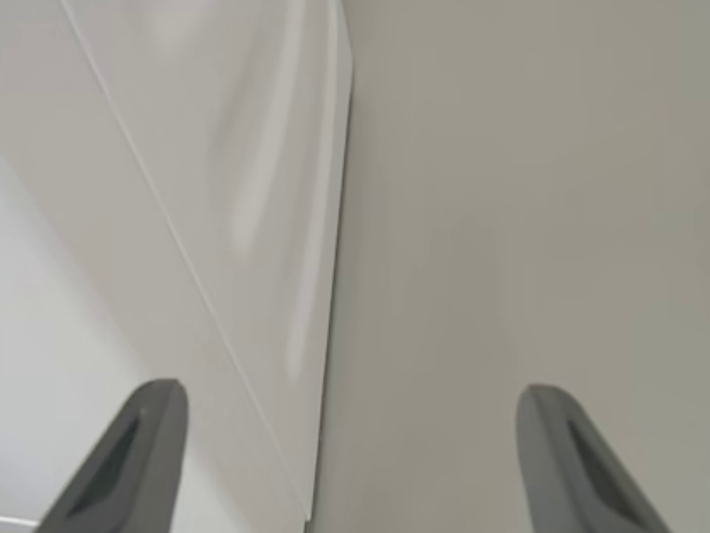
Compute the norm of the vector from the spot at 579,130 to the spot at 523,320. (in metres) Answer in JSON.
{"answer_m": 0.163}
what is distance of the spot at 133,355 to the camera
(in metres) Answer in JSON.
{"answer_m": 0.224}
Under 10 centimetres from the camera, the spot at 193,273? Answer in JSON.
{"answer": false}
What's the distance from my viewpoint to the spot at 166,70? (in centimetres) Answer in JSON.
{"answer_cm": 25.4}
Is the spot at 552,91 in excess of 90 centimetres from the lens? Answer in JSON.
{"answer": false}
